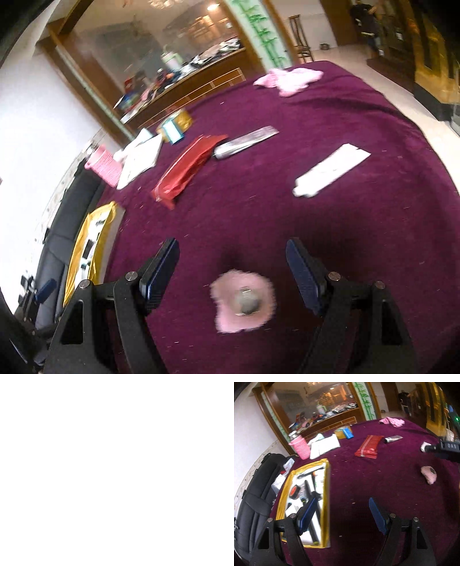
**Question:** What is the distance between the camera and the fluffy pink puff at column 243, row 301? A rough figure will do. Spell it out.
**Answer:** Twelve centimetres.

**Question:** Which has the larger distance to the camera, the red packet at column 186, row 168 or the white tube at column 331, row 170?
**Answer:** The red packet.

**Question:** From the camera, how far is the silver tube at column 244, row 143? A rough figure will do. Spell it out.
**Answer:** Twenty-eight centimetres.

